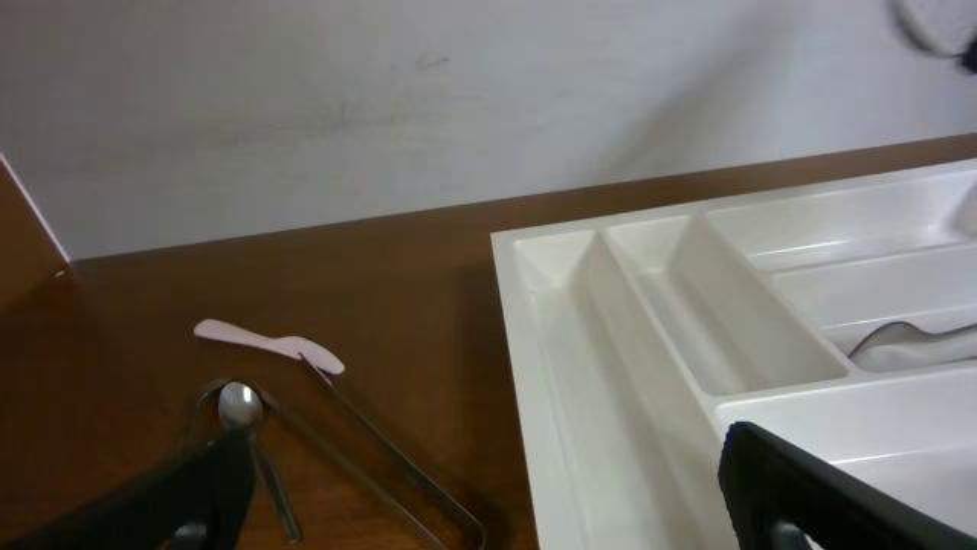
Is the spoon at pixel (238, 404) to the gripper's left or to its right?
left
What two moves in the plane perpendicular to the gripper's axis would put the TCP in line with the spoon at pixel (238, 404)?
17.5 centimeters left; 15.8 centimeters down
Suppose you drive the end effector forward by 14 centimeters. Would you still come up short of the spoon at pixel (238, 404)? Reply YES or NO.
YES
